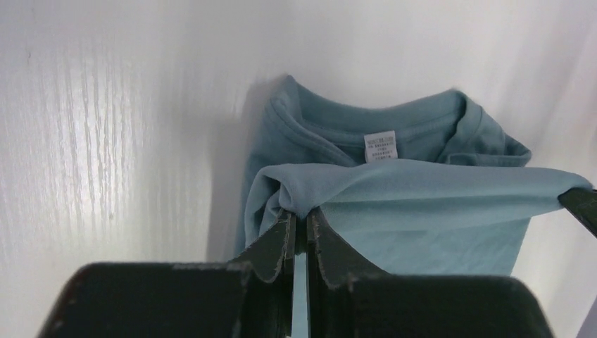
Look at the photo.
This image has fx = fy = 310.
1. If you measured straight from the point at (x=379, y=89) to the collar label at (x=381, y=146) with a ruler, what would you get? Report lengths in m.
0.042
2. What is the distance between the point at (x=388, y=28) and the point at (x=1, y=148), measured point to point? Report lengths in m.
0.231
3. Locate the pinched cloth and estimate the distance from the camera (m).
(x=301, y=204), 0.132 m
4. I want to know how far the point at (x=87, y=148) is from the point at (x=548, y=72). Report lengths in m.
0.388
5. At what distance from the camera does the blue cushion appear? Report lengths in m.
not in view
